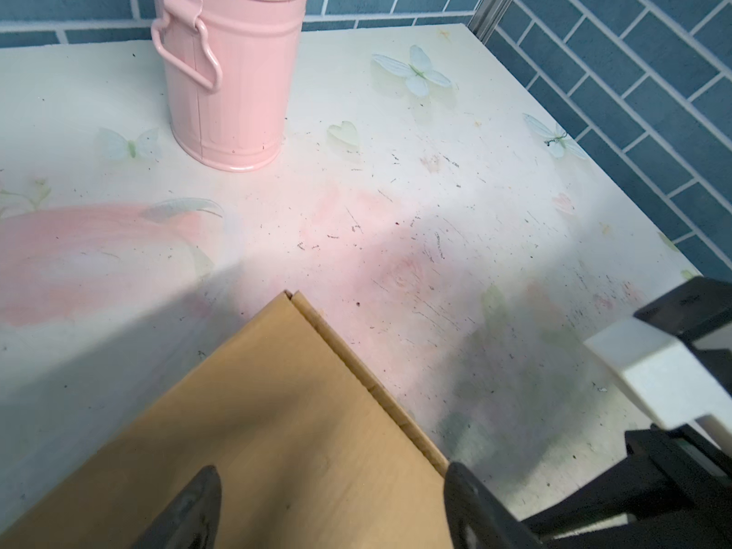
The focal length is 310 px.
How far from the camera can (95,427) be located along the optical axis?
14.3cm

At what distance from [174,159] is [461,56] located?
47.9 cm

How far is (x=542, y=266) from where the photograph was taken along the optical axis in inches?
14.29

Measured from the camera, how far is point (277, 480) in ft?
0.376

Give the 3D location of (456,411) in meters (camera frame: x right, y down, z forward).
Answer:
(0.067, 0.098, 0.236)

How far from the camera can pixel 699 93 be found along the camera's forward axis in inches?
19.35

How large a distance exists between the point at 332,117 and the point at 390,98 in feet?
0.329

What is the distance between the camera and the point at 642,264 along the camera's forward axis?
44.9 cm

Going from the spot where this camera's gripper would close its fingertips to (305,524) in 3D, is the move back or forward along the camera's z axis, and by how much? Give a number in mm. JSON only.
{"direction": "forward", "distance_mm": 25}

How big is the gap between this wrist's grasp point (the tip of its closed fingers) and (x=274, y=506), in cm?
4.4

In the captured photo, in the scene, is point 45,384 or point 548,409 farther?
point 548,409

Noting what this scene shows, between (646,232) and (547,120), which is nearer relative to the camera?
(646,232)

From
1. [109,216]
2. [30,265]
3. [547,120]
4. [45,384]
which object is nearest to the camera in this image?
[45,384]

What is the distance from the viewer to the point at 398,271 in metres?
0.277

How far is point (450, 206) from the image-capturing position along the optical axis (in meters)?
0.349

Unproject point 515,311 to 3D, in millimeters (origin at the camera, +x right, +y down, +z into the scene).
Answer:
(141, 35, 313)

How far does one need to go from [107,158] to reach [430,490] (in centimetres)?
28.9

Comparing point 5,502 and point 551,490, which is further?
point 551,490

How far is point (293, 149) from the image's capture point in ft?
0.969

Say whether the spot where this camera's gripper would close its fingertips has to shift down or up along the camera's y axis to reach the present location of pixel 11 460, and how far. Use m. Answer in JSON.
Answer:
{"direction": "down", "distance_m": 0.025}

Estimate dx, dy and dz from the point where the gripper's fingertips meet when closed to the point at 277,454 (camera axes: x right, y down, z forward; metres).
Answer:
(-0.024, 0.010, 0.028)

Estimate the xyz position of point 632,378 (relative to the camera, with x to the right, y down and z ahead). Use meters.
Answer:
(0.090, 0.033, 0.114)

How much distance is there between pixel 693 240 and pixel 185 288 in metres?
0.714

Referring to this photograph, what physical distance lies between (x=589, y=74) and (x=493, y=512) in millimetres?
674

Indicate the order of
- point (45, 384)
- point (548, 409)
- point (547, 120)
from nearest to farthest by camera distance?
point (45, 384), point (548, 409), point (547, 120)

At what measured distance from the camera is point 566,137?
0.540 m

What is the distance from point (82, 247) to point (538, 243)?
42.8 centimetres
